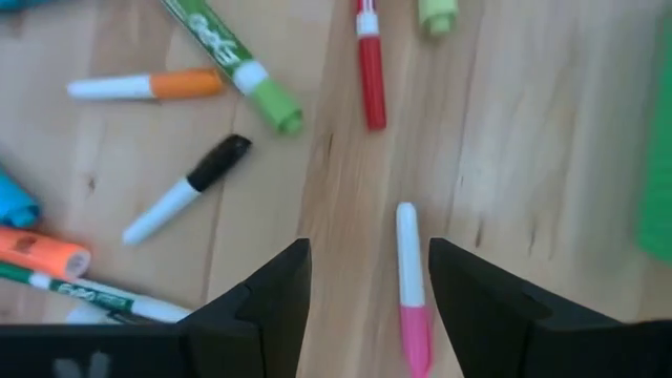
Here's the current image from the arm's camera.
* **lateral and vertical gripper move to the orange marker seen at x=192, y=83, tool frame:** left 8.6 cm, then up 4.6 cm
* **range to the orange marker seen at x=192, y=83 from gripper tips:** 13.4 cm
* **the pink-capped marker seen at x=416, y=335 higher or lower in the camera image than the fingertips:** lower
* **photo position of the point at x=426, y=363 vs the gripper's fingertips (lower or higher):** lower
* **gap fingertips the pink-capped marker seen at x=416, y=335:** 8.2 cm
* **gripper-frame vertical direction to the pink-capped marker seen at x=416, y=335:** down
